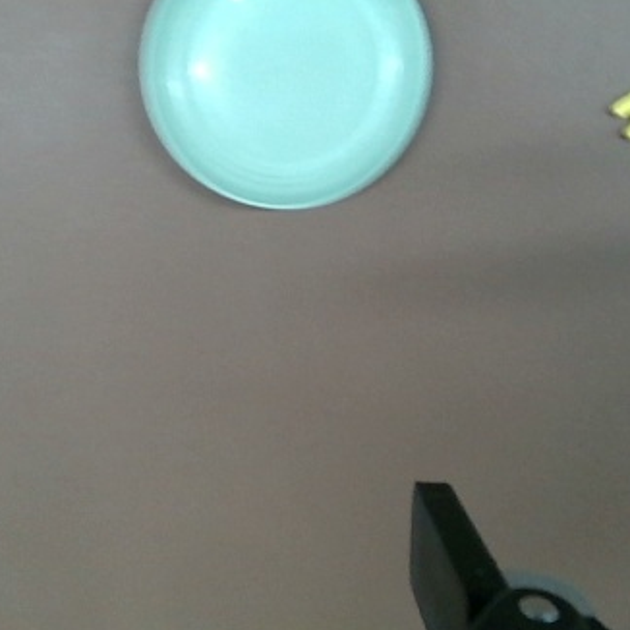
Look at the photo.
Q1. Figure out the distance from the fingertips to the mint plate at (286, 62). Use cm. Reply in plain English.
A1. Around 43.0 cm, I'd say.

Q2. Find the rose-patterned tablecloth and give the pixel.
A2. This photo doesn't show any rose-patterned tablecloth.

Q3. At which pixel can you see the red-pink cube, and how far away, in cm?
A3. The camera can't see the red-pink cube from here.

